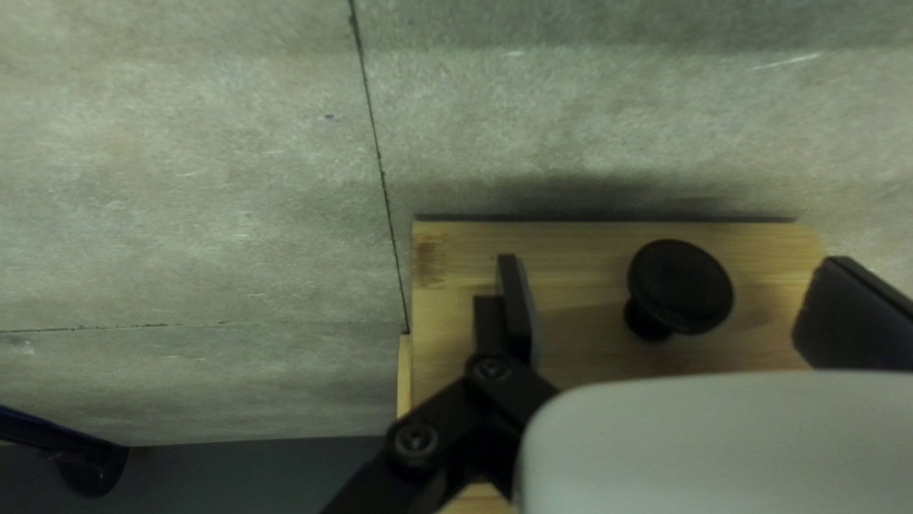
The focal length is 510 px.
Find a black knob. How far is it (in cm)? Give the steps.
Position in the image: (679, 285)
Edge pixels: (628, 290), (733, 290)
Span in pixels = 733 - 628 = 105 px
Physical span: about 3.2 cm
Distance from the camera = focal length * physical span / span in pixels = 510 * 3.2 / 105 = 15.5 cm
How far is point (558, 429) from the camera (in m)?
0.07
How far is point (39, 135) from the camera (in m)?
0.14
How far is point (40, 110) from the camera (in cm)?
13.5
